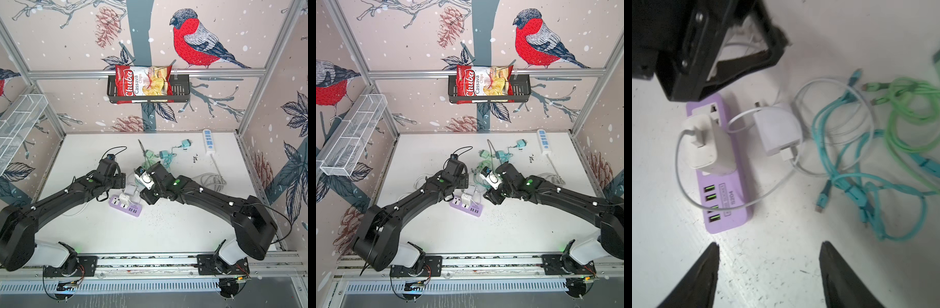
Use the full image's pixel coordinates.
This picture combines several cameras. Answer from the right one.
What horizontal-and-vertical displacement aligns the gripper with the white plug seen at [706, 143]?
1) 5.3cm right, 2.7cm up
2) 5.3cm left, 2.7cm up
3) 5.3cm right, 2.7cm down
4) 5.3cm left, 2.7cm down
2
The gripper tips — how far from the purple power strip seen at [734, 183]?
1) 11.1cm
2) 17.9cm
1
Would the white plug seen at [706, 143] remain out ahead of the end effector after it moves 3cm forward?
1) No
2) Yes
2
